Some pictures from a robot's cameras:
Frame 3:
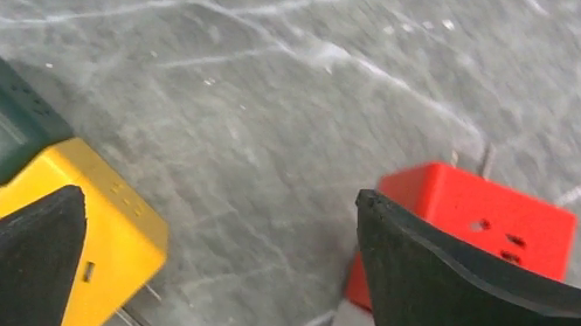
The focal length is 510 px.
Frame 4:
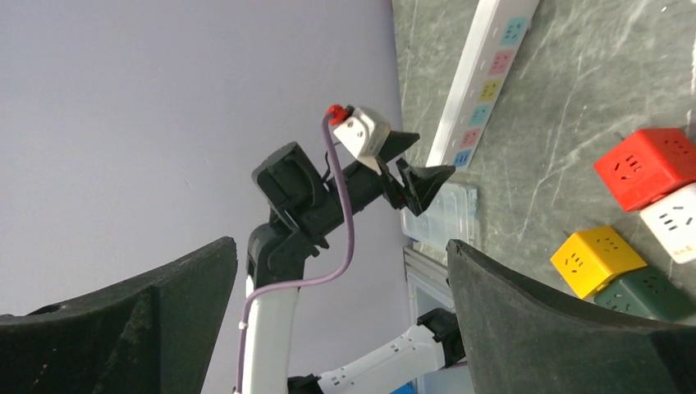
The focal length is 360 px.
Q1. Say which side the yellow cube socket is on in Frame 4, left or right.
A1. Right

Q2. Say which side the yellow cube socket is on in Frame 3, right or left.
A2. Left

